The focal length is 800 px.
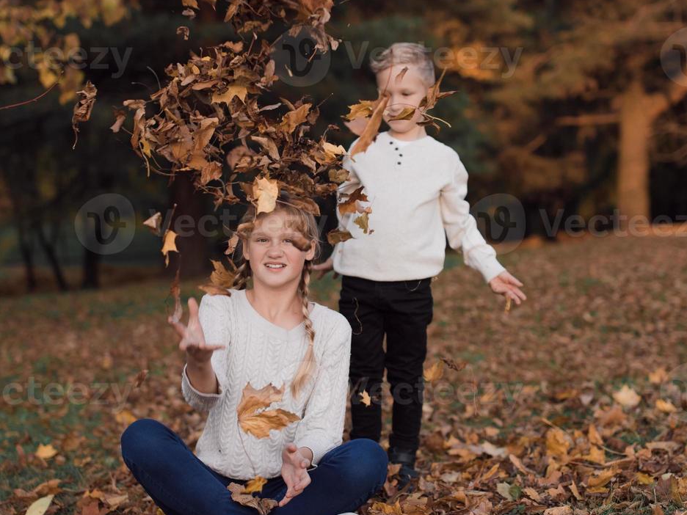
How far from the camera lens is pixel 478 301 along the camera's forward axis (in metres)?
8.61

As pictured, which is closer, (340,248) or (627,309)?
(340,248)

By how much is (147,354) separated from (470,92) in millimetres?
13372

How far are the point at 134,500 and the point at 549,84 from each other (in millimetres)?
14978

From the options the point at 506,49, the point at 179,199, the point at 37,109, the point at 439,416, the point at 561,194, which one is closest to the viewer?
the point at 439,416

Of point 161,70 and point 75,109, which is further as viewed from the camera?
point 161,70

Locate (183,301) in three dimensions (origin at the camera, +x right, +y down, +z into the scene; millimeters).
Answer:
(-2187, 608, 11001)

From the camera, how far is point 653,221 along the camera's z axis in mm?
19100

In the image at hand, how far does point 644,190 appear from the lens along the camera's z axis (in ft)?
61.3

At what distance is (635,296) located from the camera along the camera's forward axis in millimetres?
8014

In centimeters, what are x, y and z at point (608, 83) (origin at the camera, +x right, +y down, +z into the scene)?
(629, -411, 1884)

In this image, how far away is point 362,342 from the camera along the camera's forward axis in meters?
3.44

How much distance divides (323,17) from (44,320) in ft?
27.5

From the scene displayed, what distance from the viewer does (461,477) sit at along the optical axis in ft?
11.9

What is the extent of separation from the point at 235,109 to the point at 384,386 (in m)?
3.29

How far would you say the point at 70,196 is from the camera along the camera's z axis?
1695 centimetres

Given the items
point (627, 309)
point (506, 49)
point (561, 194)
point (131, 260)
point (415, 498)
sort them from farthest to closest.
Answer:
1. point (131, 260)
2. point (561, 194)
3. point (506, 49)
4. point (627, 309)
5. point (415, 498)

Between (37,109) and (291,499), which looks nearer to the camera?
(291,499)

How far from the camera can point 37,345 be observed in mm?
8147

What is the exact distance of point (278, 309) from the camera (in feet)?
9.38

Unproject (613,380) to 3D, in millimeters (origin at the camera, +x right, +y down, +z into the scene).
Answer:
(1809, 822, 5344)

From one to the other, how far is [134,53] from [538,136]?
11.8m

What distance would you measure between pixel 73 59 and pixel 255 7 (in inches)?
219
